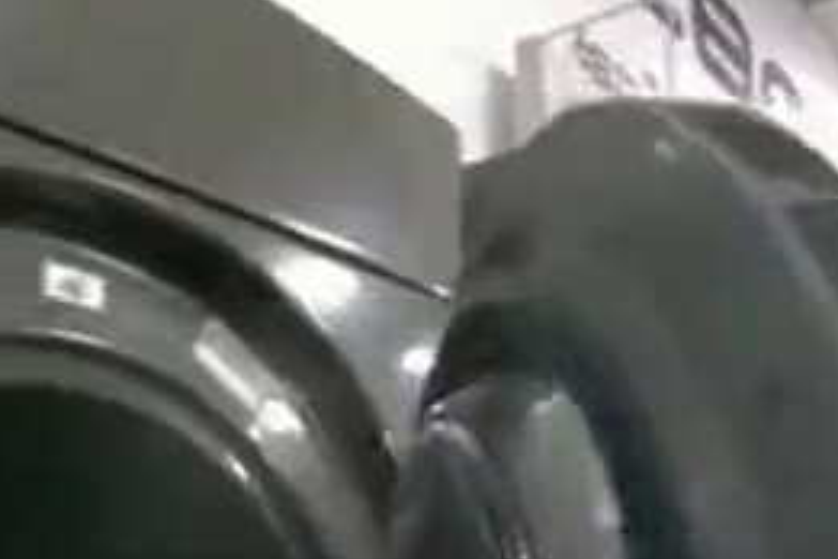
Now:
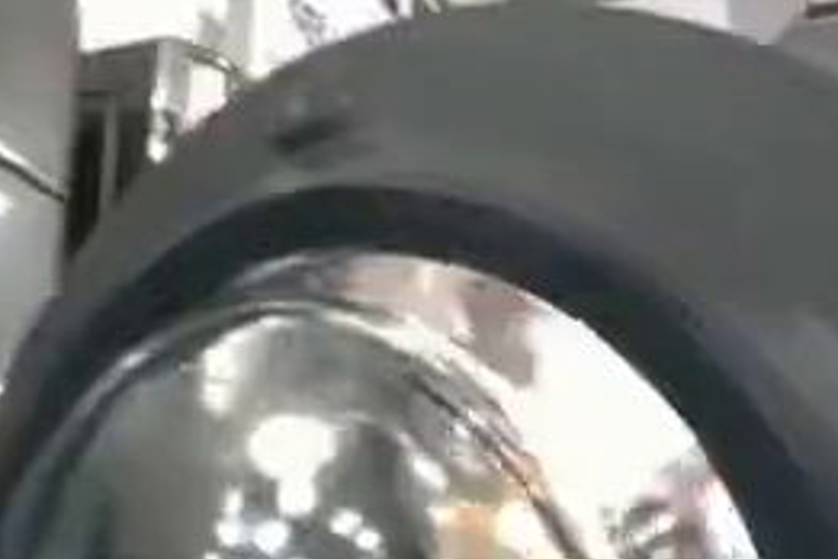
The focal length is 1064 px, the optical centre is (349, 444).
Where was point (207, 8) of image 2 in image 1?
[497, 66]
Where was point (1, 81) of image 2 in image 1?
[413, 223]
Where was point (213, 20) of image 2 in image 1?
[503, 78]
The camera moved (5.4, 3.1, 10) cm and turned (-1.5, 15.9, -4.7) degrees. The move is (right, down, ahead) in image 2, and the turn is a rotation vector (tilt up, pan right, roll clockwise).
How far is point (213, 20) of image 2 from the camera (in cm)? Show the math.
In image 1: (503, 78)
Lens distortion: small
Corrected for the turn = (503, 78) rotated by (1.5, -15.9, 4.7) degrees = (237, 50)
Parallax in y = 50 - 20 = 30 px
Pixels from centre = 50 - 444 = -394 px
Depth = (focal length · move down - pixels from centre · move ahead) / parallax = (1064 · 3.1 - (-394) · 10) / 30 = (3298.4 - (-3940)) / 30 = 7238.4 / 30 = 241.3 cm
